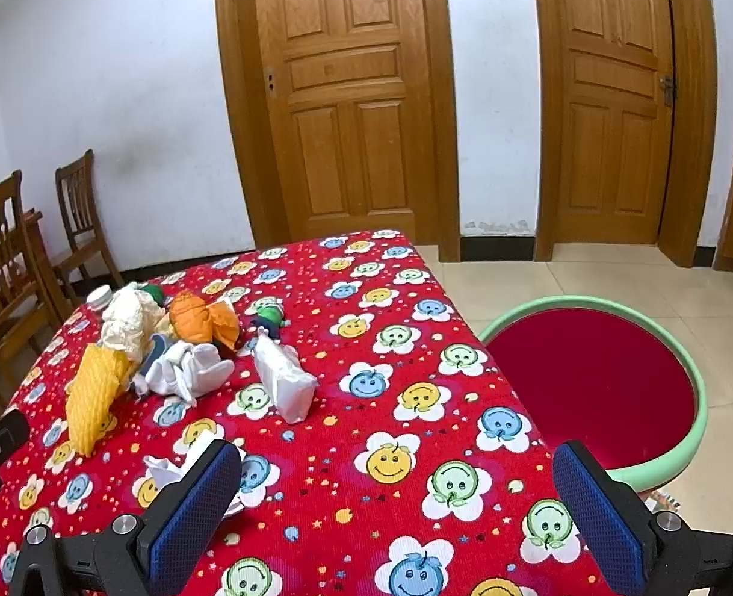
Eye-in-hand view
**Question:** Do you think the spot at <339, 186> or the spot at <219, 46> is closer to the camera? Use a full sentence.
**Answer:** Looking at the spot at <339, 186> and the spot at <219, 46>, what sits nearer the lens is the spot at <219, 46>.

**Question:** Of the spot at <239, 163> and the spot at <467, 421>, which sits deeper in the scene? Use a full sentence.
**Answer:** Of the spot at <239, 163> and the spot at <467, 421>, the one farther from the camera is the spot at <239, 163>.

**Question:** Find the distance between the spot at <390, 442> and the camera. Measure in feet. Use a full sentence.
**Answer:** The camera is separated from the spot at <390, 442> by 0.7 feet.

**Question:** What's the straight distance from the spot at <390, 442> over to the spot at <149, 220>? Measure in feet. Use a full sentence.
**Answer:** Measured in 3D, the distance from the spot at <390, 442> to the spot at <149, 220> is 6.7 feet.

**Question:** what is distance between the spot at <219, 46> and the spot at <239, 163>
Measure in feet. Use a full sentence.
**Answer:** The estimated distance from the spot at <239, 163> to the spot at <219, 46> is 1.9 feet.

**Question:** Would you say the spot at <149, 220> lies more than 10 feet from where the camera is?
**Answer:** Nope.

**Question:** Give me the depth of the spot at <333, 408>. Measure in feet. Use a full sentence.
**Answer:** From where the picture was taken, the spot at <333, 408> is about 0.8 feet away.

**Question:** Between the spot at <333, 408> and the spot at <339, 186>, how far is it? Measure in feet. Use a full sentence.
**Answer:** Measured point to point, the spot at <339, 186> and the spot at <333, 408> are 5.5 feet apart.

